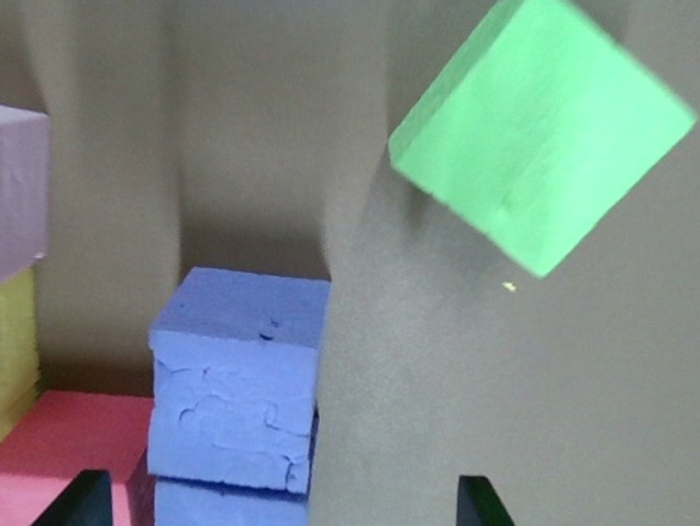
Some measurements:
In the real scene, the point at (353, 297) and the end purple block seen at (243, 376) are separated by 8 centimeters, point to point.
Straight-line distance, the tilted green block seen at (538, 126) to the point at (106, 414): 21 centimeters.
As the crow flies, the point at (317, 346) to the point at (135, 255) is 11 centimeters.
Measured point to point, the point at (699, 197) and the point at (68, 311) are 26 centimeters apart.
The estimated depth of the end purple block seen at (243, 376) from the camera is 18 centimeters.
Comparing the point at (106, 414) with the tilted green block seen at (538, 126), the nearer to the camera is the tilted green block seen at (538, 126).
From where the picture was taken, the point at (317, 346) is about 18 centimeters away.
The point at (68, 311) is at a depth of 25 centimeters.
